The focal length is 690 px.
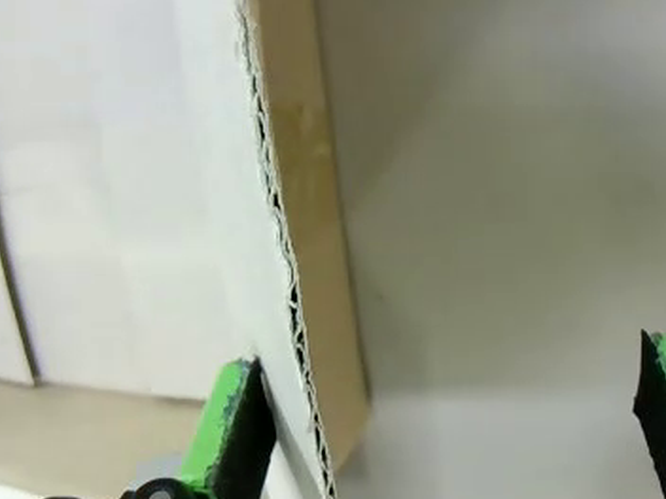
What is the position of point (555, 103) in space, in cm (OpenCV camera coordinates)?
(8.9, -5.9, 26.1)

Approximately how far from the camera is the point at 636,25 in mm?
240

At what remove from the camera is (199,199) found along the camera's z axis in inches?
13.05

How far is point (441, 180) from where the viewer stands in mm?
289

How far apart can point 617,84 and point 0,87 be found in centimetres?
33.3

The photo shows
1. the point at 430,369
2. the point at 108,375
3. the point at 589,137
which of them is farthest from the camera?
the point at 108,375

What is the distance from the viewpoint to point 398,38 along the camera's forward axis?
0.915ft

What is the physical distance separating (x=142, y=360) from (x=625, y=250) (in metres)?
0.262

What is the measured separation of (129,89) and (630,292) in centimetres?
25.6

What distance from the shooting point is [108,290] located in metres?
0.374

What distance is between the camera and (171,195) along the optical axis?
0.338 meters

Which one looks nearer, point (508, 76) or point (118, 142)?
point (508, 76)

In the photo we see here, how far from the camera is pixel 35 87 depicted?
35.7 centimetres

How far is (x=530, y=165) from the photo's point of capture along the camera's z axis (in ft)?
0.894

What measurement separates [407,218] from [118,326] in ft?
0.601

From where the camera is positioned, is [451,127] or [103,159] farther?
[103,159]

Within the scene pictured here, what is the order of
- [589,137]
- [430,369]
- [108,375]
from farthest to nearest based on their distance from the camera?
[108,375] → [430,369] → [589,137]

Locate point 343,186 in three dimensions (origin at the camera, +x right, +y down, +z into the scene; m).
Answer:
(0.004, -0.028, 0.308)

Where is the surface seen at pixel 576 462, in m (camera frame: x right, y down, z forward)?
(0.113, 0.103, 0.303)

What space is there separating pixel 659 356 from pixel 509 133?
0.164 metres

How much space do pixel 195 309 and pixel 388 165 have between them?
0.425ft

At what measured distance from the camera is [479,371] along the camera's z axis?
1.011ft
